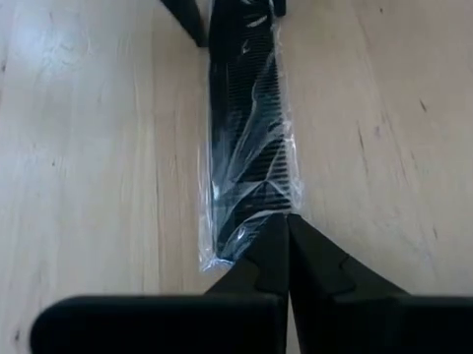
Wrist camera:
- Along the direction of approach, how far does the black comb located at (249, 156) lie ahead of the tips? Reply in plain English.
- In the gripper's forward direction, the gap from the tips to the black comb located at (249, 156) measures 8 mm.
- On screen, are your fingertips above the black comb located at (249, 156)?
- No.
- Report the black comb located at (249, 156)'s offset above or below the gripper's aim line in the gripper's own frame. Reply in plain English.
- The up/down offset of the black comb located at (249, 156) from the tool axis, in the gripper frame, is 24 mm up.
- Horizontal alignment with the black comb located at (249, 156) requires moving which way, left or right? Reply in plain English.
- Measured against the claw, the black comb located at (249, 156) lies left.
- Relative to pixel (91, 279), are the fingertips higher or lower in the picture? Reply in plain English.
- In the picture, the fingertips appear higher than pixel (91, 279).
